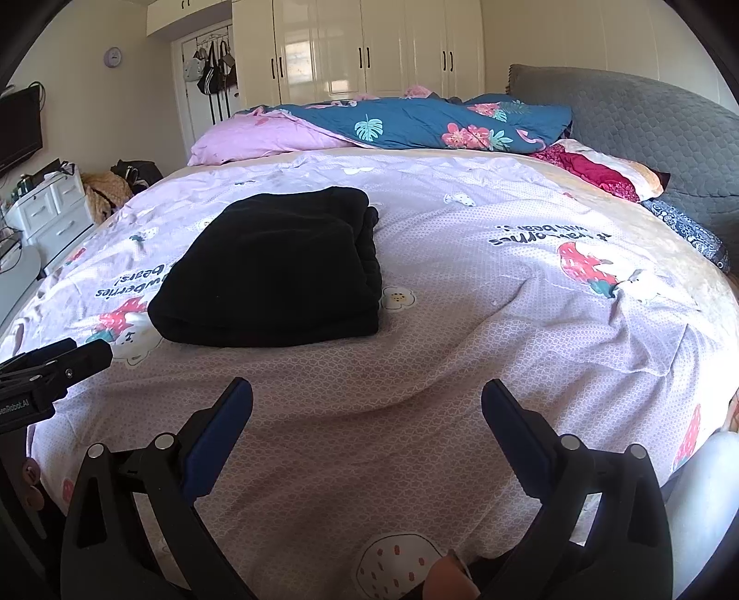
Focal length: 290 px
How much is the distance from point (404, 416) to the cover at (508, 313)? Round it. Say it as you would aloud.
twelve centimetres

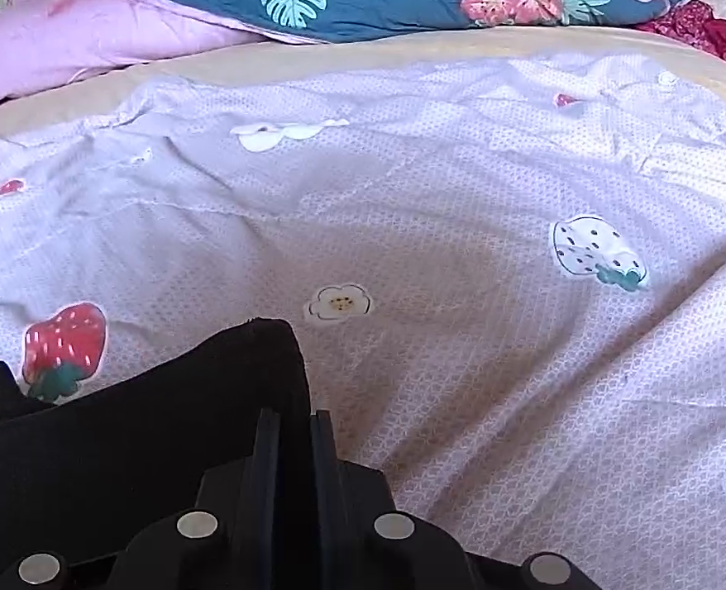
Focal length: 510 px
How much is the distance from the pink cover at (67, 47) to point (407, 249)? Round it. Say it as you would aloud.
ninety-two centimetres

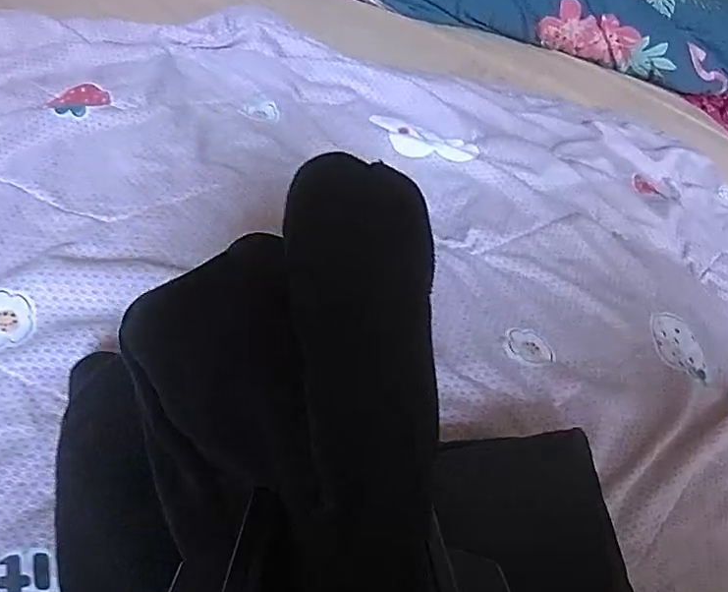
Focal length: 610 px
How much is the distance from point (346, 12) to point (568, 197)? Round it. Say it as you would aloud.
forty-four centimetres

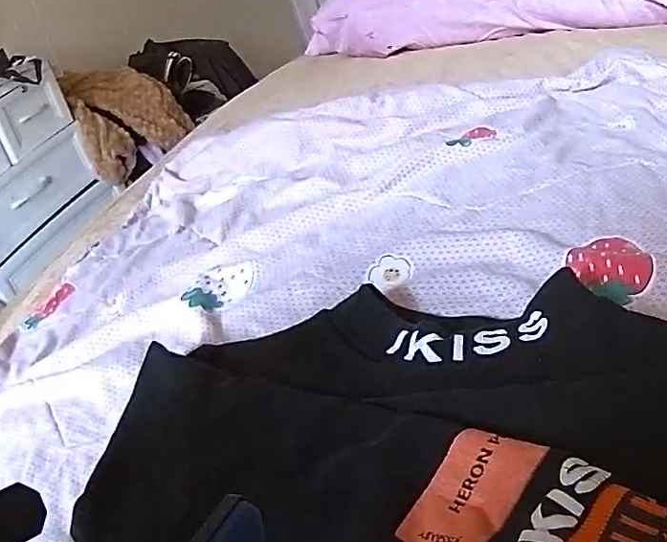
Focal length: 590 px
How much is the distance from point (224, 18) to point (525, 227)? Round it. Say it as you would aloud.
two hundred eighty-two centimetres

